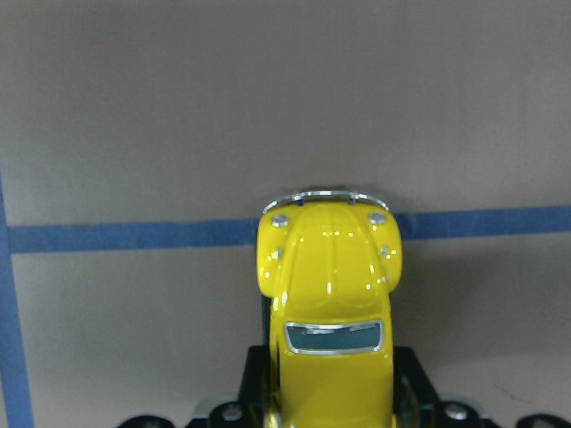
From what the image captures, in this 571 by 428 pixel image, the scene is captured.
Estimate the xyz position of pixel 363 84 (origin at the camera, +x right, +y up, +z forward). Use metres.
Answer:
(0.028, 0.047, 0.158)

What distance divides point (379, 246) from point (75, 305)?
0.380 feet

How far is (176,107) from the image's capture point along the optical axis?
0.16m

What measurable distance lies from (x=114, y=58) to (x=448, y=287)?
0.15 meters

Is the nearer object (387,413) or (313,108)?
(387,413)

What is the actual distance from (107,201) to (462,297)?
139 millimetres

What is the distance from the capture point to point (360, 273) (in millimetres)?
139

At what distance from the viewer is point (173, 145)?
0.16 metres

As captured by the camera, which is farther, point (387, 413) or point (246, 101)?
point (246, 101)

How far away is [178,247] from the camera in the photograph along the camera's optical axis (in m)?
0.17

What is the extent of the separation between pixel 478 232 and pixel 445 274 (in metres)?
0.02

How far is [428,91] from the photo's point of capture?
6.23 inches

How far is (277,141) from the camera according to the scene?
160mm

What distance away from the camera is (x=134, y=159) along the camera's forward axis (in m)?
0.16

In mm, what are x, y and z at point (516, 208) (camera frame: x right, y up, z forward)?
(88, 2, 165)

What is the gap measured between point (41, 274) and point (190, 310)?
57mm

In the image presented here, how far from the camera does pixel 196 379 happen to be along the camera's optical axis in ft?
0.57

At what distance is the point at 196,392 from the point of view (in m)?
0.17

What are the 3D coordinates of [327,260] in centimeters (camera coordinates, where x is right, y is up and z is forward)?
(1.3, -1.5, 14.0)
